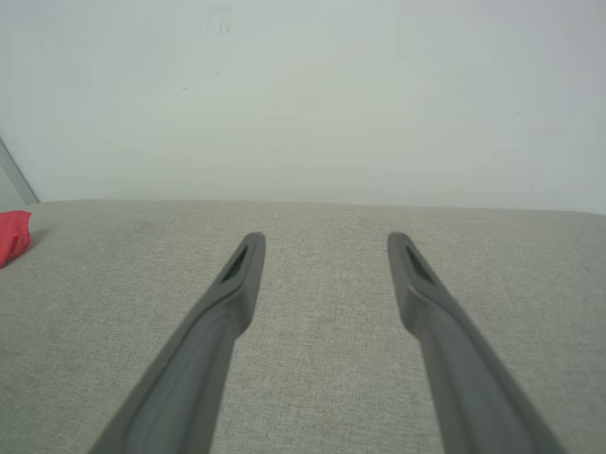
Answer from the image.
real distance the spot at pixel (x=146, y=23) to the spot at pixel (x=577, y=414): 0.770 m
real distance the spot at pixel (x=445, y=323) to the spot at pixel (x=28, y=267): 0.504 m
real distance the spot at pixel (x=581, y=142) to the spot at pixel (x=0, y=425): 0.812 m
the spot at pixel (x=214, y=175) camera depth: 0.685 m
